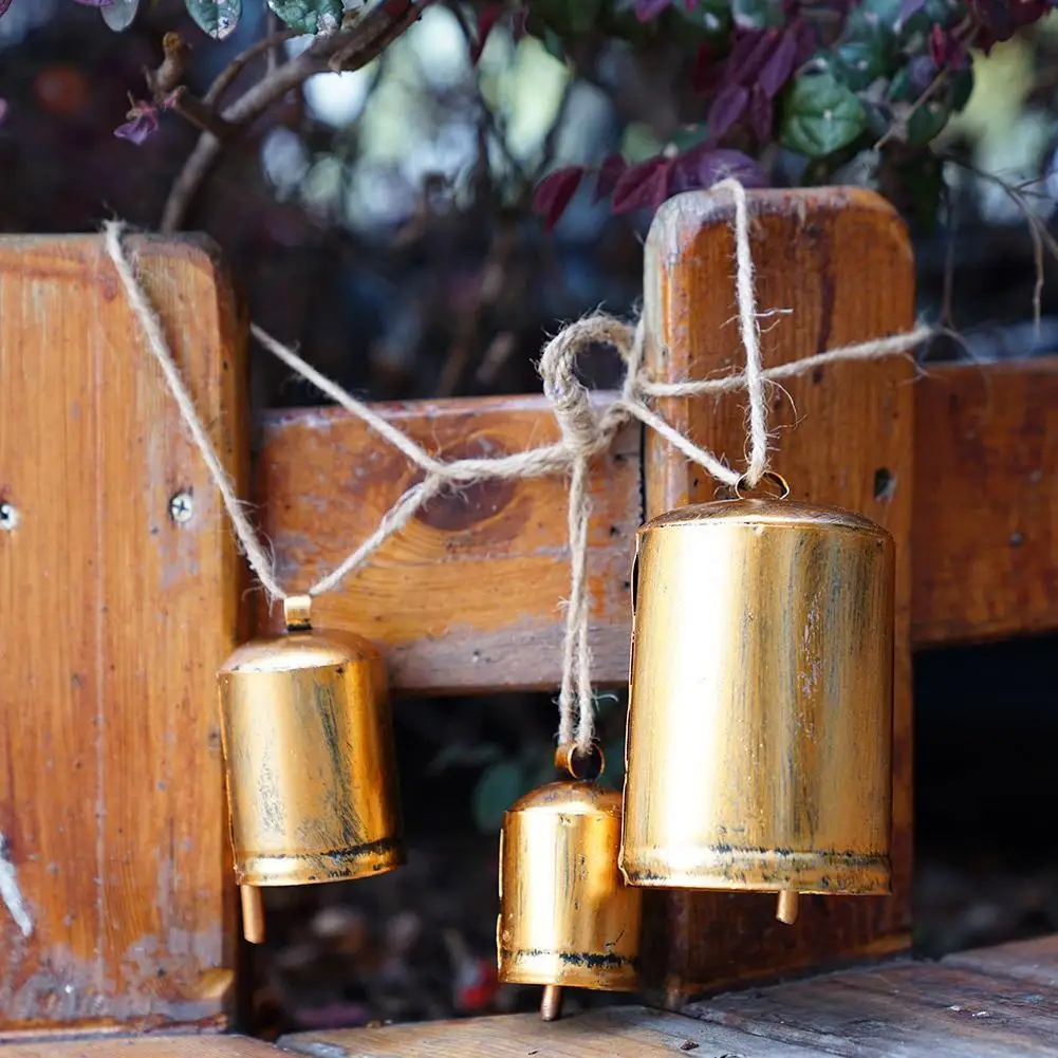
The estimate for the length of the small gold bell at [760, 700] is 142 millimetres.
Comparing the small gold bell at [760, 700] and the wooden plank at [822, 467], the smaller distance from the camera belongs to the small gold bell.
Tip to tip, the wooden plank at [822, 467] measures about 285 millimetres.
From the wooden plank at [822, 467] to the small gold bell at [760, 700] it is 129 millimetres.
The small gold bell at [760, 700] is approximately 84 millimetres in width.
